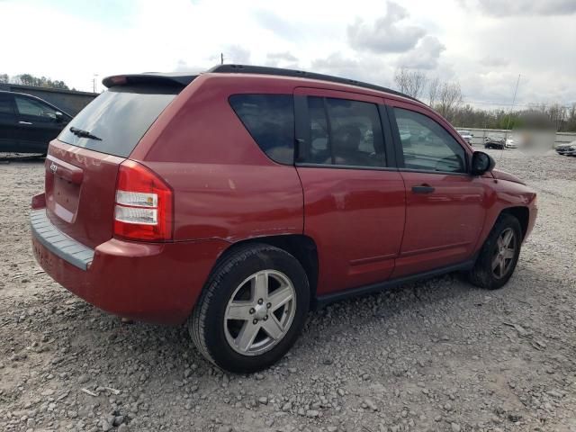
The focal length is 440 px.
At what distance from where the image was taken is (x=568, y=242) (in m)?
6.21

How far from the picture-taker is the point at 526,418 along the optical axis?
246 cm

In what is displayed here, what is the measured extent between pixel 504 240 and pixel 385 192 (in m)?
1.97

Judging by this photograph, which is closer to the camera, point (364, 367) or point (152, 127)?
point (152, 127)

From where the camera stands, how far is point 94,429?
7.04 feet

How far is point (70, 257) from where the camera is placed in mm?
2381

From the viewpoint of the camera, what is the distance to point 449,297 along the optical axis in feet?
13.3

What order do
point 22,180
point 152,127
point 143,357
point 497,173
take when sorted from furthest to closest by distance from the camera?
1. point 22,180
2. point 497,173
3. point 143,357
4. point 152,127

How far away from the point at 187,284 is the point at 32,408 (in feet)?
3.31

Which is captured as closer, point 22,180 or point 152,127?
point 152,127

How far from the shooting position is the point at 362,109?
3137 millimetres

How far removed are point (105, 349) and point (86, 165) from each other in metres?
1.20

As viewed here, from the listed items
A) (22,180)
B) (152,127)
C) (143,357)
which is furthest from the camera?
(22,180)

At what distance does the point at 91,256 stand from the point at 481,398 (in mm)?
2375

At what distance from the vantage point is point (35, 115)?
10523 millimetres

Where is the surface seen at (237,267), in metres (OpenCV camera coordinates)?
(-0.28, 0.28, 2.40)

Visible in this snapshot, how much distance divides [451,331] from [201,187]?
232 centimetres

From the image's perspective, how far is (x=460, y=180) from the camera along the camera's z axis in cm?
370

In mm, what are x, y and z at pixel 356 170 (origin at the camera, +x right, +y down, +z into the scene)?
(467, -308, 2961)

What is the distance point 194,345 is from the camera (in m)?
2.67

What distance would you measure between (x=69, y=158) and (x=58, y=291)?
1.42 metres

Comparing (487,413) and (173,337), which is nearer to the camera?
(487,413)

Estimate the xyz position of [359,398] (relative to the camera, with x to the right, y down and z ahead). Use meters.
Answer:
(0.41, 1.05, 2.53)
